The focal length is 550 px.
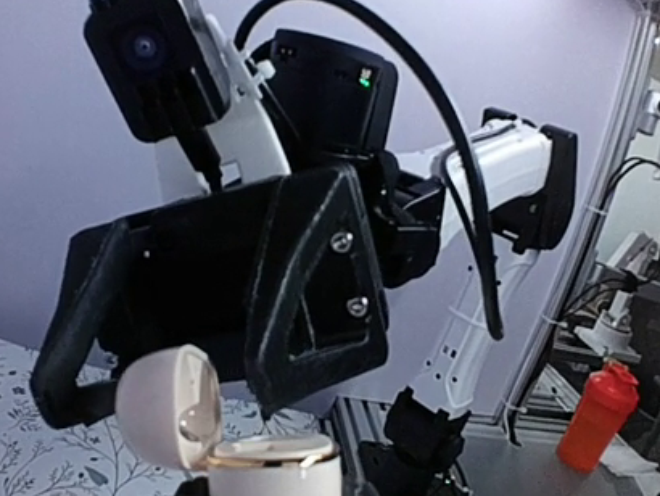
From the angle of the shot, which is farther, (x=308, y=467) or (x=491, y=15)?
(x=491, y=15)

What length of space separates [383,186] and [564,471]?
2.320 feet

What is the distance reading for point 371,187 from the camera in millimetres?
283

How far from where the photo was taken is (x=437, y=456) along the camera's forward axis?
1.841ft

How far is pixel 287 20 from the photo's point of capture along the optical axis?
0.645 m

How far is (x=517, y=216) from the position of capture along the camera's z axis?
1.628ft

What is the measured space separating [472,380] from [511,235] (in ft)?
0.517

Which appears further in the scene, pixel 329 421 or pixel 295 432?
pixel 329 421

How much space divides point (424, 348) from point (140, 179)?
47.9cm

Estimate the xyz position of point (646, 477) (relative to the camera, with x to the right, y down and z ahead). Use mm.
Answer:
(540, 385, 773)

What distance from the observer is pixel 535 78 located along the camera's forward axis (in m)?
0.709

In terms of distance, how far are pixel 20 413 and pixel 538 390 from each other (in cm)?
92.8

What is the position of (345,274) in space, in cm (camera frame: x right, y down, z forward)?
(0.5, 0.8, 17.0)

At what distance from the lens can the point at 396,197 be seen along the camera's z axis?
1.009ft

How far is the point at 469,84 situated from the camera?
0.700 metres

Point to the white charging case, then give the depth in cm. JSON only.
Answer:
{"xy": [276, 493], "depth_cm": 7.5}

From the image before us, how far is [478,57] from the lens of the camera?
691mm

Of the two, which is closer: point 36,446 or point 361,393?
point 36,446
